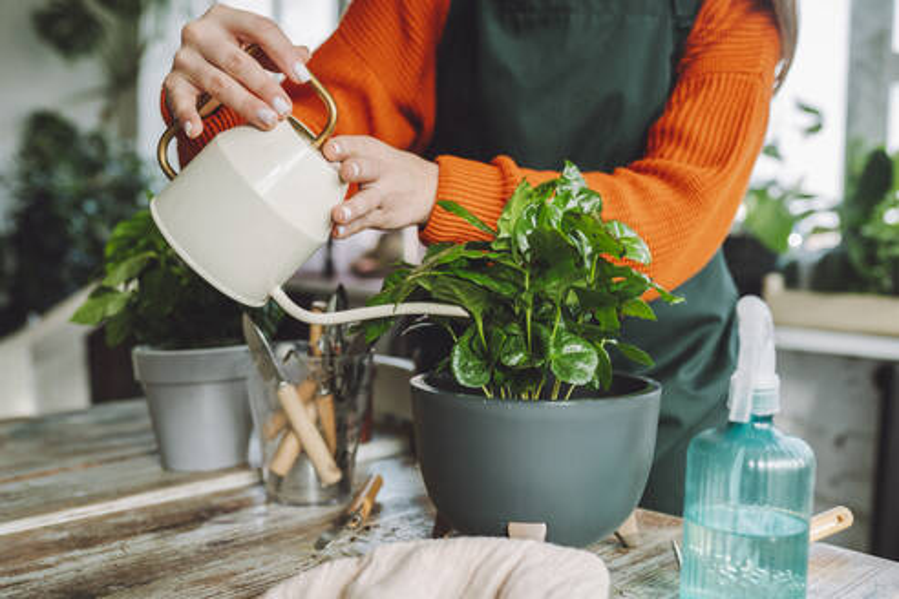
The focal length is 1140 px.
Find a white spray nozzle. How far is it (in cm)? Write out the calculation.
Pixel: (753, 360)
Opposite edges: (748, 420), (757, 298)
Span in pixels = √((757 − 748)² + (420 − 298)²) = 122 px
Actual span ≈ 8.9 cm
Depth = focal length × actual span / span in pixels = 1140 × 8.9 / 122 = 83.2 cm
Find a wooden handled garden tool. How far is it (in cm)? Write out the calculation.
Pixel: (814, 528)
Opposite edges: (675, 554), (852, 519)
Span in pixels = √((852 − 675)² + (554 − 519)²) = 180 px
Actual span ≈ 14.3 cm
Depth = focal length × actual span / span in pixels = 1140 × 14.3 / 180 = 90.6 cm
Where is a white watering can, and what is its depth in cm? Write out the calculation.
Pixel: (260, 212)
Opposite edges: (161, 139), (465, 315)
Span in pixels = √((465 − 161)² + (315 − 139)²) = 351 px
Actual span ≈ 27.4 cm
Depth = focal length × actual span / span in pixels = 1140 × 27.4 / 351 = 89.0 cm
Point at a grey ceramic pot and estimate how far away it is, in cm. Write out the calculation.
Pixel: (536, 457)
Opposite edges: (419, 457), (651, 459)
Span in pixels = √((651 − 419)² + (459 − 457)²) = 232 px
Actual span ≈ 17.5 cm
Depth = focal length × actual span / span in pixels = 1140 × 17.5 / 232 = 86.0 cm
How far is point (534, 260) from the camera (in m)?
0.868
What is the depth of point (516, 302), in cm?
86.1
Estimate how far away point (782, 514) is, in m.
0.848
